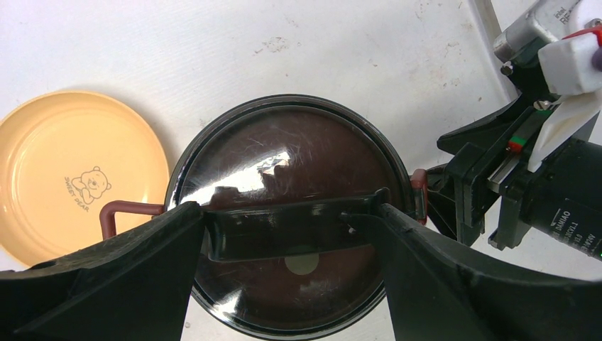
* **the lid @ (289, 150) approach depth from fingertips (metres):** 0.037
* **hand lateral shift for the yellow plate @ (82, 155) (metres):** left: 0.241
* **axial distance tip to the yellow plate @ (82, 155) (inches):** 5.8
